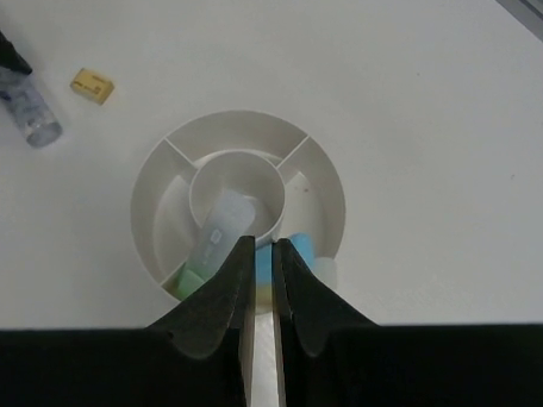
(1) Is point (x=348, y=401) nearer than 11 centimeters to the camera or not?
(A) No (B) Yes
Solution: (B) Yes
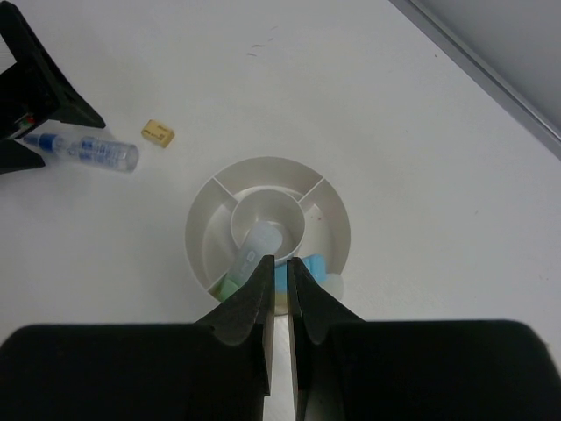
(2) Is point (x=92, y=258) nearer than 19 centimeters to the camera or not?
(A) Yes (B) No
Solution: (B) No
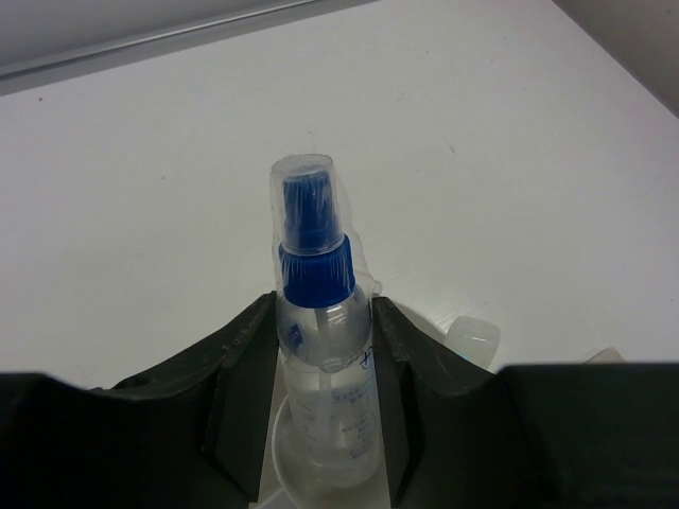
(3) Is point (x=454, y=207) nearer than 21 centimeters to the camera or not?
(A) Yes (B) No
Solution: (B) No
